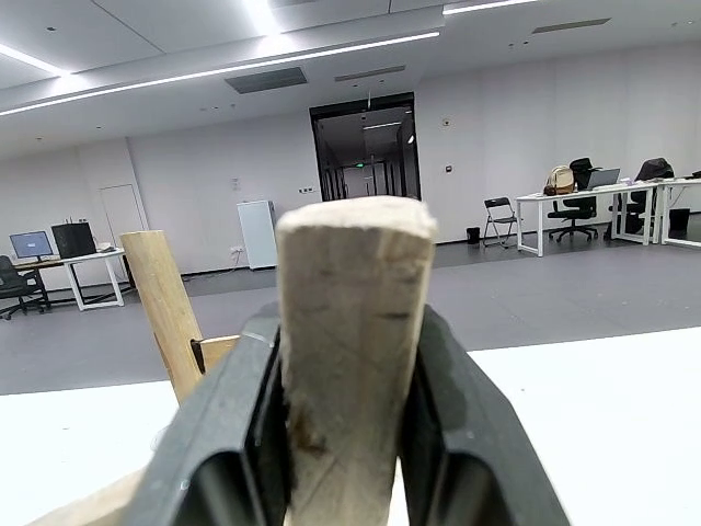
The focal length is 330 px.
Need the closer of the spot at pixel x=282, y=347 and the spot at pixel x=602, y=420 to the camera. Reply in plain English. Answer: Between the spot at pixel x=602, y=420 and the spot at pixel x=282, y=347, the nearer to the camera turns out to be the spot at pixel x=282, y=347.
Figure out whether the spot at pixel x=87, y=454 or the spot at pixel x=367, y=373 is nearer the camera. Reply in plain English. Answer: Checking the spot at pixel x=367, y=373 against the spot at pixel x=87, y=454, the one with less depth is the spot at pixel x=367, y=373.
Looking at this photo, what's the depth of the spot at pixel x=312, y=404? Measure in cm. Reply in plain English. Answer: Measured from the camera, the spot at pixel x=312, y=404 is 6.4 cm away.
